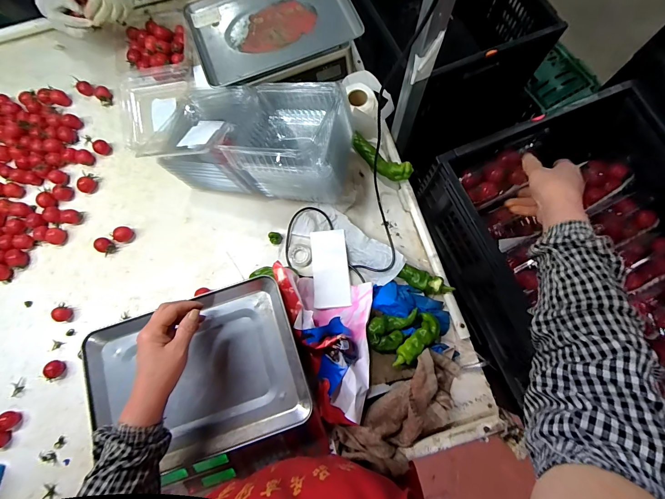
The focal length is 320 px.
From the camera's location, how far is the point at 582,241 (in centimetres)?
36.0

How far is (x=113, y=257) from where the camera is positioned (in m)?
0.728

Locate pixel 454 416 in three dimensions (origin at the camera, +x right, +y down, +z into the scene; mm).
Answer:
(227, 311, 595)

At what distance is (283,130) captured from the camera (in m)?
0.601

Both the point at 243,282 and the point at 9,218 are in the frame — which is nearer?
the point at 243,282

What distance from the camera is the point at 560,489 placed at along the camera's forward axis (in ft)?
0.784

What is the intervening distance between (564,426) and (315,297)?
0.438 meters

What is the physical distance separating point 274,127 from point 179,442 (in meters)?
0.576

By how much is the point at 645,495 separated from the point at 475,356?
38.4 cm

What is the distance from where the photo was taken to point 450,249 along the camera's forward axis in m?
0.652

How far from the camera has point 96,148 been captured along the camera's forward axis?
75.7 centimetres

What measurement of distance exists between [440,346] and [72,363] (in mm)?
831

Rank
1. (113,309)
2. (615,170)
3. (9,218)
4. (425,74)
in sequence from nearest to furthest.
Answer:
(425,74) < (615,170) < (113,309) < (9,218)

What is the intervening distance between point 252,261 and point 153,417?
12.63 inches

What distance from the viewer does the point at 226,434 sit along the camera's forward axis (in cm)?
52.8

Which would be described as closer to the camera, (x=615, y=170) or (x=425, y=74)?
(x=425, y=74)

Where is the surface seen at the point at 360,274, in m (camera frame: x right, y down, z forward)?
(0.056, 0.050, 0.640)

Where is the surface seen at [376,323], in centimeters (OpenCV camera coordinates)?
(8.1, 13.5, 58.8)

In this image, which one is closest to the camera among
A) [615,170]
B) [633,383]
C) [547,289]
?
[633,383]

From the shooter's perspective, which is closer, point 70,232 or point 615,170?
point 615,170

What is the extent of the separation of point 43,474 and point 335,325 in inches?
31.84

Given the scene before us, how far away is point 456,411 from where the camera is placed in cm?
59.7

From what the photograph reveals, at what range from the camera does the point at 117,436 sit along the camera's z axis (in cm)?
42.2
